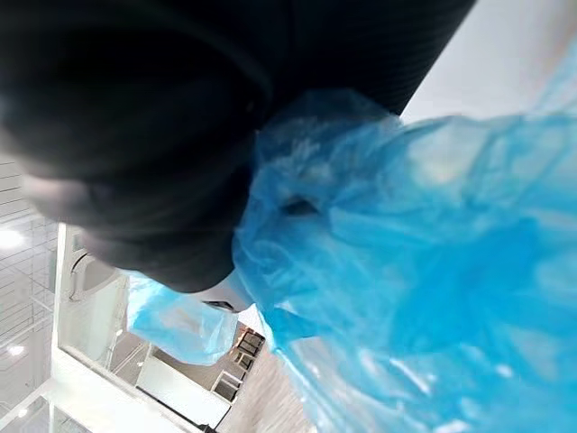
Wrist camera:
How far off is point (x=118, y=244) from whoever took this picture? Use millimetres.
About 67 mm
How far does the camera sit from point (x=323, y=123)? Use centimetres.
About 7.6 cm
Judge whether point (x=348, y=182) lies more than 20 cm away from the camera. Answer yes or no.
No
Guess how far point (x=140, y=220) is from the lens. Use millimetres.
About 61 mm
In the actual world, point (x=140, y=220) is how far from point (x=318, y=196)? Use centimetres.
About 4.7 cm
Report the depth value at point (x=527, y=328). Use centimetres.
About 7.4 cm
